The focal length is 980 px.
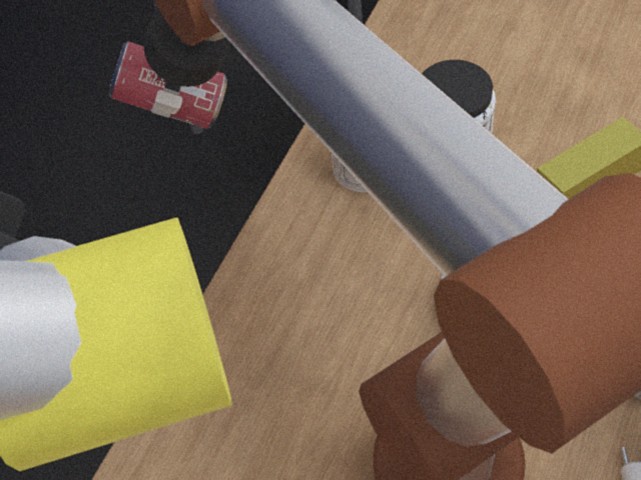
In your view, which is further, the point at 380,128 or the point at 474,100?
the point at 474,100

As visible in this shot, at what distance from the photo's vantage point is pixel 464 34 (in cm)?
125.6

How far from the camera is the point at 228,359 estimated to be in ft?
3.321

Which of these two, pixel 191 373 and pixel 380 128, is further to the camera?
pixel 380 128

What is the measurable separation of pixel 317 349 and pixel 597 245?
0.554m

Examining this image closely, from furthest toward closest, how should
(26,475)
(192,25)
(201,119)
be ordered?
(26,475) → (201,119) → (192,25)

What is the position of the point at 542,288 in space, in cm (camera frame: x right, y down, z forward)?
(10.8, 2.4, 47.6)

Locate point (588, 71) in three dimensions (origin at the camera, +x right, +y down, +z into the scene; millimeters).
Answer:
(330, -208, 1203)

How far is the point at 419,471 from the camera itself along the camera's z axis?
77.4 cm

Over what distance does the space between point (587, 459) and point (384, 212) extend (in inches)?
13.80

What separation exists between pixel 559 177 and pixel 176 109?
0.413 metres

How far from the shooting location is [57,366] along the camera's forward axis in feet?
1.435

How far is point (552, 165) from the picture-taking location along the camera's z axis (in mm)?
1054

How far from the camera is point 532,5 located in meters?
1.277

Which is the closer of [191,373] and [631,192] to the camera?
[191,373]

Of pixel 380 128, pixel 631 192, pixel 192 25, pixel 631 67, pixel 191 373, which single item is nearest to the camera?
pixel 191 373

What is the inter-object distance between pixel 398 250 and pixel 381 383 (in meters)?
0.324

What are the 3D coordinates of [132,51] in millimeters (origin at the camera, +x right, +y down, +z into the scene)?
(-207, -208, 1075)

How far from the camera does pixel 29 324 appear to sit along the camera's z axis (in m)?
0.429

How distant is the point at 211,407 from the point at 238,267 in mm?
599

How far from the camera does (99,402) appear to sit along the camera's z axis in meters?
0.448

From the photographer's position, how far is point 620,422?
0.941 m

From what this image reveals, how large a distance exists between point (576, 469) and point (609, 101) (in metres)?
0.472
